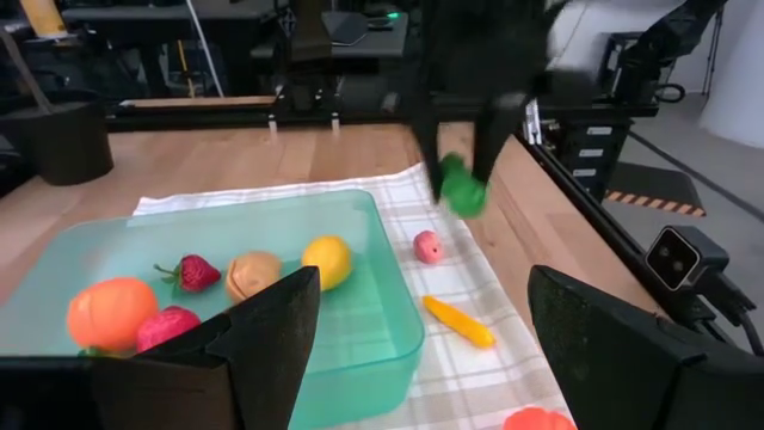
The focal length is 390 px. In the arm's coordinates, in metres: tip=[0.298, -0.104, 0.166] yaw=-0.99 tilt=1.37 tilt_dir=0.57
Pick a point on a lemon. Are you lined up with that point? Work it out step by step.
Lemon: pixel (328, 259)
Where the gripper would land, going straight down: below the image
Gap right in the image ≈ -0.054 m
Gap up in the image ≈ 0.177 m
Image right, in the arm's axes = (cos(yaw), sin(yaw)) = (cos(-0.99), sin(-0.99)) = (0.549, -0.836)
Image up, in the arm's axes = (-sin(yaw), cos(yaw)) = (0.836, 0.549)
Move = gap right × image right + gap up × image up = -0.054 × (0.549, -0.836) + 0.177 × (0.836, 0.549) = (0.118, 0.142) m
Target = tip + move = (0.298, -0.104) + (0.118, 0.142) = (0.416, 0.038) m
Length of the move = √(0.118² + 0.142²) = 0.185 m
Lined up (within 0.02 m)? 0.185 ≥ 0.02, so no
